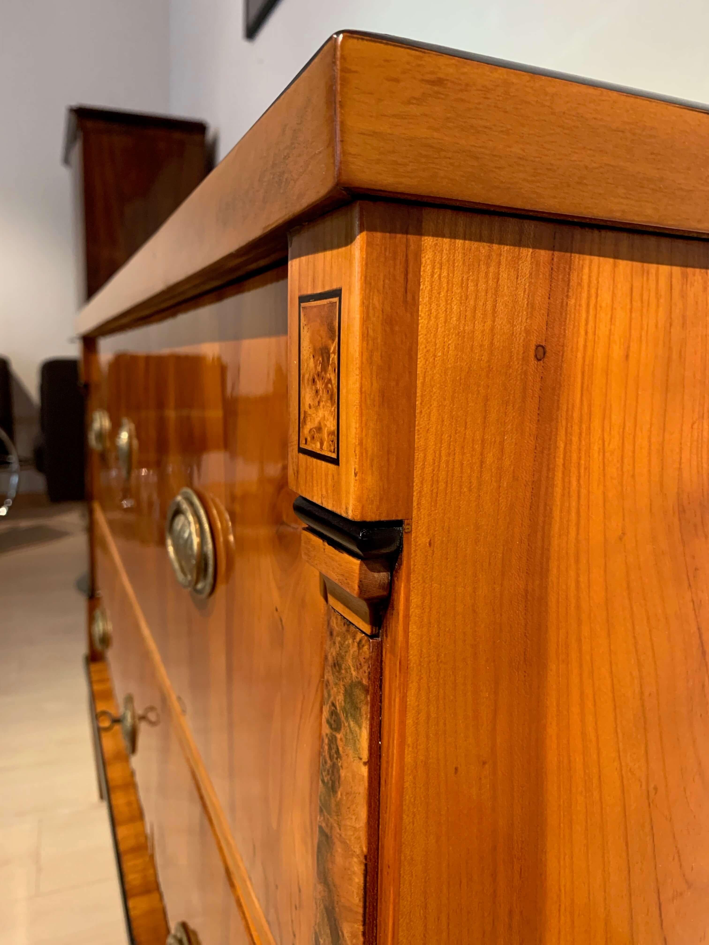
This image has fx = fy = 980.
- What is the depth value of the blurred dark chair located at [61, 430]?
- Roughly 358.7 centimetres.
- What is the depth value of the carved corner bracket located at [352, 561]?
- Roughly 37.6 centimetres.
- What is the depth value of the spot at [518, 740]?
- Roughly 41.6 centimetres.
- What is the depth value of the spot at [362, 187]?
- Roughly 33.5 centimetres.
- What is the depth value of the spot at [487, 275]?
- Roughly 36.9 centimetres.
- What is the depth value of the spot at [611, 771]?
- Roughly 44.7 centimetres.
